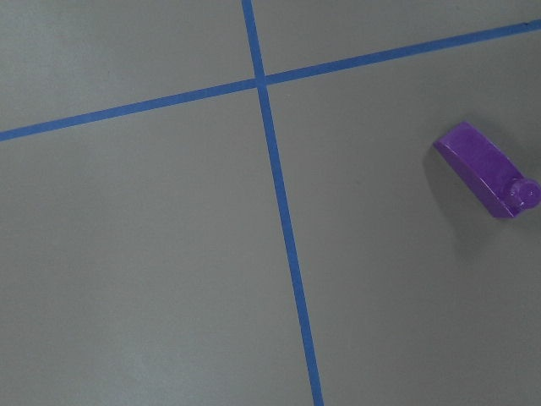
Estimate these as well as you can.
<question>From this vantage point, how far off is point x=509, y=303, in centimeters? Tell me briefly.</question>
<answer>Looks like 38.3 cm.</answer>
<question>How far is point x=2, y=287 located from point x=369, y=172, in centimeters? Tell me briefly.</question>
<answer>Roughly 41.4 cm in a straight line.</answer>
<question>Give me the range from the camera to point x=189, y=323. Answer in centimeters. Tell me briefly.</question>
<answer>About 41.1 cm.</answer>
<question>What depth does the camera see point x=122, y=156 at, in centimeters? Answer in a sentence.</question>
<answer>It's 41.6 cm away.</answer>
<question>Camera distance of point x=518, y=225, in centimeters? Answer in a sentence.</question>
<answer>It's 38.4 cm away.</answer>
<question>Camera-to-point x=369, y=172 range, in centimeters? Answer in a sentence.</question>
<answer>The camera is 39.4 cm from point x=369, y=172.</answer>
